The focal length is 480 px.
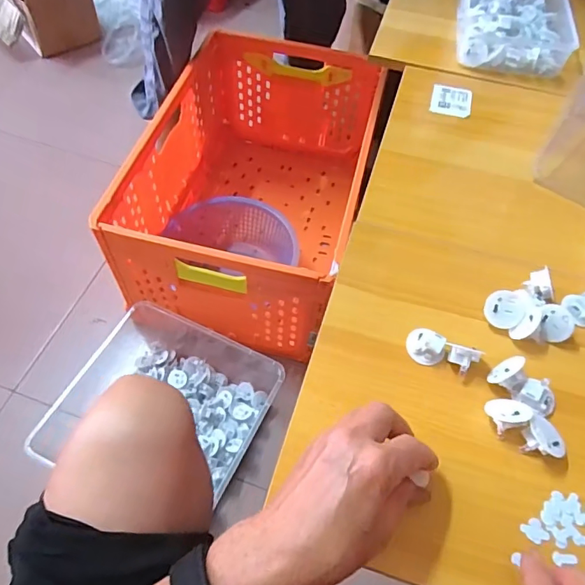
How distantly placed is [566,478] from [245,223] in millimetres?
856

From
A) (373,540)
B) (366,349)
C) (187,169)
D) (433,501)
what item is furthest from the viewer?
(187,169)

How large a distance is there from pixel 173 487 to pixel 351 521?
155mm

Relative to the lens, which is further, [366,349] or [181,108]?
[181,108]

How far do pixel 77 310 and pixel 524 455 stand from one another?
0.919m

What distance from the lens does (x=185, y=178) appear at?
1.066 meters

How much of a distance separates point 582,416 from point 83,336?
0.908 m

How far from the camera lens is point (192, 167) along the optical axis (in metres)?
1.087

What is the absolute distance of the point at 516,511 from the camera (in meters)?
0.348

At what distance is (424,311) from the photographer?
1.428 feet

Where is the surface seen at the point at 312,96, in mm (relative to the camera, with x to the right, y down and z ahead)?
(48, -473, 1151)

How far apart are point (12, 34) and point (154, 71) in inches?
26.58

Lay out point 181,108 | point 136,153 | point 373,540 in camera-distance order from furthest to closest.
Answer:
point 181,108
point 136,153
point 373,540

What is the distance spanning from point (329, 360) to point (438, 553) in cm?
15.9

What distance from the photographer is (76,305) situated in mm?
1027

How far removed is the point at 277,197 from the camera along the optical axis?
3.872 ft

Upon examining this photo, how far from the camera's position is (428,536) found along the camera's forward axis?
1.073 feet

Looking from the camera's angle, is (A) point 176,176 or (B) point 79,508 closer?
(B) point 79,508

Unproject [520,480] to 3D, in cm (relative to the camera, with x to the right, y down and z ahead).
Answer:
(17.2, 14.2, 36.1)

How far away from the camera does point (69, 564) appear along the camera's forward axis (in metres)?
0.333

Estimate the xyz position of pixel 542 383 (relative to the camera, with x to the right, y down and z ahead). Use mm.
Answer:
(201, 73, 383)

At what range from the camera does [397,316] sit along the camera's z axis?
1.408ft

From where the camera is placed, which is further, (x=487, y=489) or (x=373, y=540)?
(x=487, y=489)
